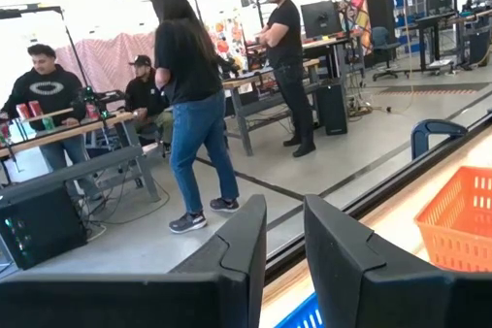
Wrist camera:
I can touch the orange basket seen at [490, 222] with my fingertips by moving 27.0 cm right, 15.0 cm down and 23.2 cm forward.
